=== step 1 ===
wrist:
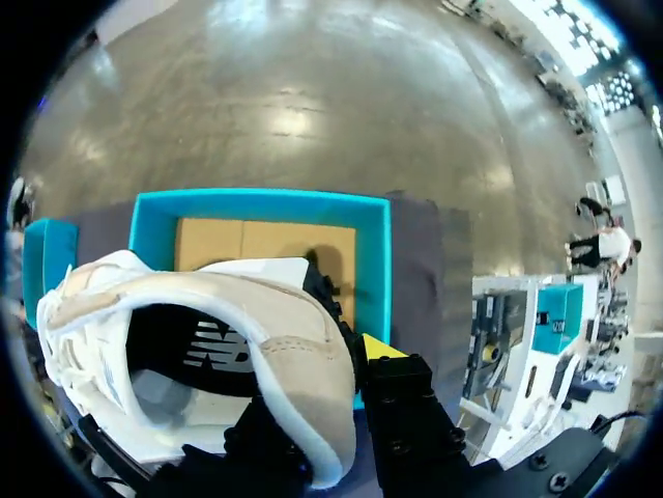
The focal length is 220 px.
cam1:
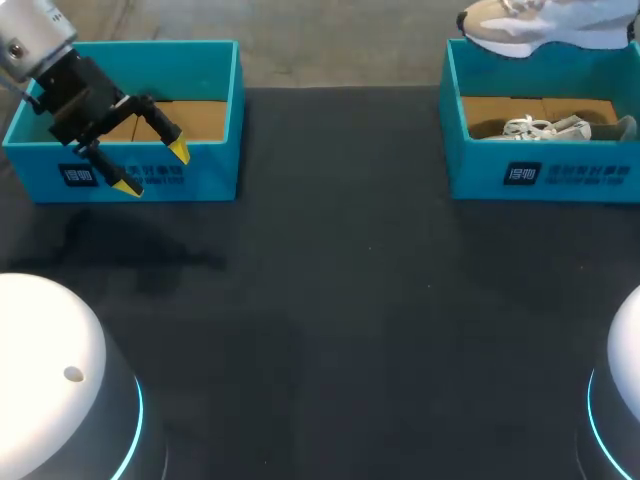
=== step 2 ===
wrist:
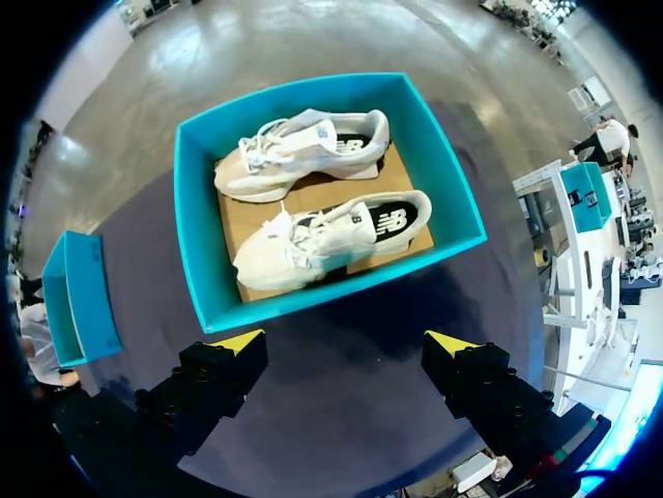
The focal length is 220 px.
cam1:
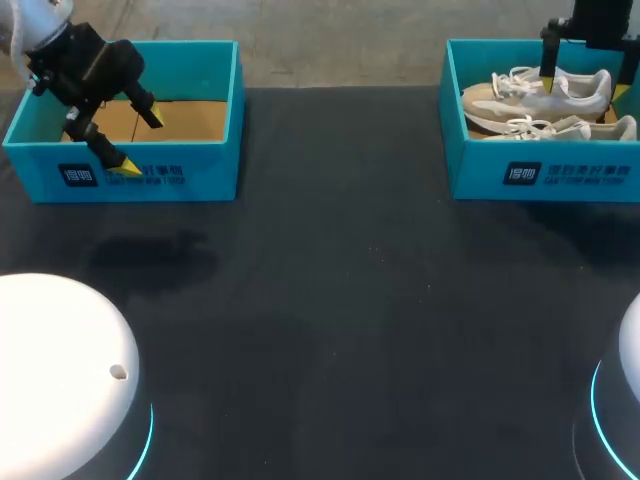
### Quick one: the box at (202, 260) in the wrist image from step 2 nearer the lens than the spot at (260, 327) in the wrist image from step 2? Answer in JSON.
{"value": true}

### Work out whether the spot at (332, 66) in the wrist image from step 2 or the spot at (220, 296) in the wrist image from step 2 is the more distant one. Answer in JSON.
{"value": "spot at (332, 66) in the wrist image from step 2"}

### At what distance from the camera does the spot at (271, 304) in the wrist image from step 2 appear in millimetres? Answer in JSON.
{"value_mm": 248}

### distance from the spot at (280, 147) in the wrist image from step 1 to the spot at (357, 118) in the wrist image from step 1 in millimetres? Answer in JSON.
{"value_mm": 598}

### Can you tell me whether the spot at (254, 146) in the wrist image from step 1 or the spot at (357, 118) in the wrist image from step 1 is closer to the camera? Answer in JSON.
{"value": "spot at (254, 146) in the wrist image from step 1"}

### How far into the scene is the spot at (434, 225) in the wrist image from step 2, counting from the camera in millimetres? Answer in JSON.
{"value_mm": 359}

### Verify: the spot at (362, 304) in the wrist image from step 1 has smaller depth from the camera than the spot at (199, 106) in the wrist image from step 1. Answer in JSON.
{"value": true}

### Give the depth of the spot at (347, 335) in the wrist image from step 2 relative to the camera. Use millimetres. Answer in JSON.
{"value_mm": 352}

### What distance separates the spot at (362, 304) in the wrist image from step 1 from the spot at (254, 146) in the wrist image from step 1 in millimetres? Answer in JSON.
{"value_mm": 1220}

